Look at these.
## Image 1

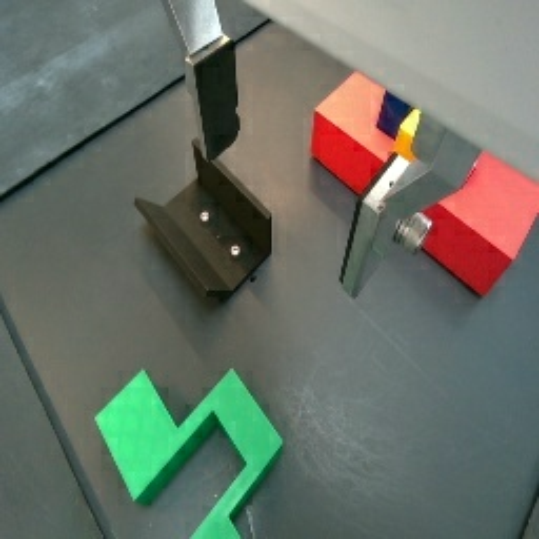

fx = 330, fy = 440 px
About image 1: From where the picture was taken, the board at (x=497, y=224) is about three hundred six millimetres away.
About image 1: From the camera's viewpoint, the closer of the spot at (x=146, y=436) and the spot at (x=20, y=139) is the spot at (x=146, y=436).
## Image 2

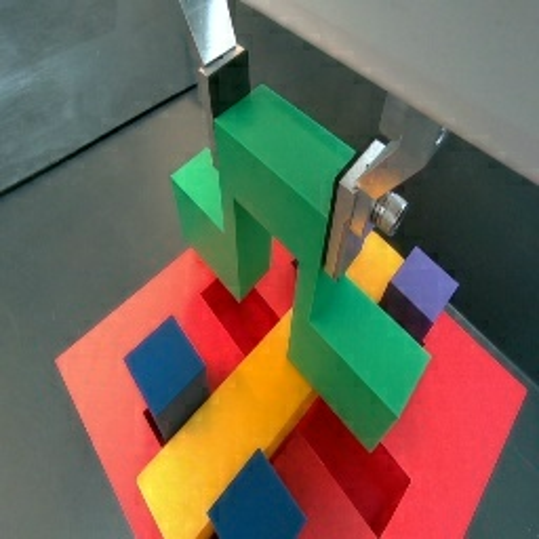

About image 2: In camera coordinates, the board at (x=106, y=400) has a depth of two hundred nine millimetres.
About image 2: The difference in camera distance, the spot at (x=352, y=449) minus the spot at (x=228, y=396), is fifty-five millimetres.
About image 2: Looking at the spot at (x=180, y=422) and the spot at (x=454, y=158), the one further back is the spot at (x=454, y=158).
